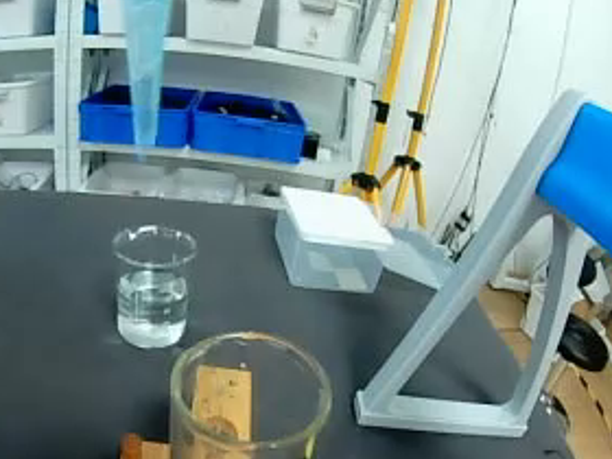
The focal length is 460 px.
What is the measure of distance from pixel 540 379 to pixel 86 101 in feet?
5.68

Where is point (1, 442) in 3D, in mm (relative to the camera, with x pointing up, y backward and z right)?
(-133, -225, -194)

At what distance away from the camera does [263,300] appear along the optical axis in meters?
0.45

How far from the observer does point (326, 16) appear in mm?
1541

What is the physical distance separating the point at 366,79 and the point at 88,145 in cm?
109.0

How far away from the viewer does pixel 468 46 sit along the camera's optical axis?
2.22m

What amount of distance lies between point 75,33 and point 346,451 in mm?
1706

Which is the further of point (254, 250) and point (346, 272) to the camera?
point (254, 250)

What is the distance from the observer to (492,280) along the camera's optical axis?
2.58 metres

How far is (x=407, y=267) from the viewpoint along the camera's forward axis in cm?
52.1

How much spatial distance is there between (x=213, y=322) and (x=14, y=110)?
64.44 inches

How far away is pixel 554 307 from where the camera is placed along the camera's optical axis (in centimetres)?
30.5

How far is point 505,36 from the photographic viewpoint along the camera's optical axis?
2141 millimetres

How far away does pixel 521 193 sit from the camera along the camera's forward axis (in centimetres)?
26.2

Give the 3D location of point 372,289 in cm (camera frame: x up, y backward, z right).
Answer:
(-6.4, -51.3, 7.5)

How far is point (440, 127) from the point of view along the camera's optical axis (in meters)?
2.38

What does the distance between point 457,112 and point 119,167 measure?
1.75 m

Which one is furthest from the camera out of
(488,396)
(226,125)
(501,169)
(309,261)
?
(501,169)

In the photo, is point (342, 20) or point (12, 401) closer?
point (12, 401)

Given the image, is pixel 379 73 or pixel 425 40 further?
pixel 425 40

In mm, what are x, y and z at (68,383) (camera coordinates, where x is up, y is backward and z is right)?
(-110, -291, -172)

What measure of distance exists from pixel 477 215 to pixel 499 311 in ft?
2.04

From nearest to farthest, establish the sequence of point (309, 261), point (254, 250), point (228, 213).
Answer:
point (309, 261) → point (254, 250) → point (228, 213)
